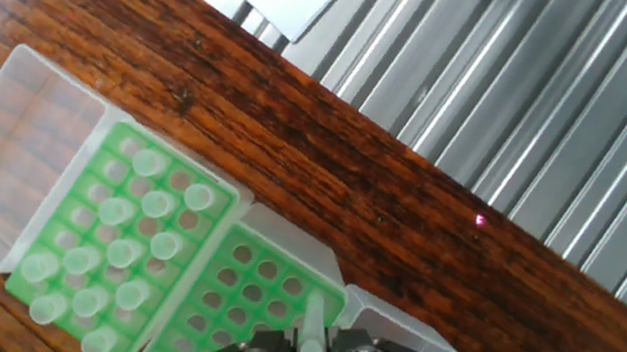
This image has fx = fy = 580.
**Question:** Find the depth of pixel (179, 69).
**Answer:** 47.7 cm

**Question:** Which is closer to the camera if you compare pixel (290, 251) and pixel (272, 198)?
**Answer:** pixel (290, 251)

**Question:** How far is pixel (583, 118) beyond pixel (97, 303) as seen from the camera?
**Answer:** 16.2 cm

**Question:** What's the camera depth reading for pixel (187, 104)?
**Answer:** 47.8 cm

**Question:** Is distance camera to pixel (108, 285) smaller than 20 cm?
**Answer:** no

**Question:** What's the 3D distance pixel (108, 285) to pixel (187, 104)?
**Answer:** 18.3 cm

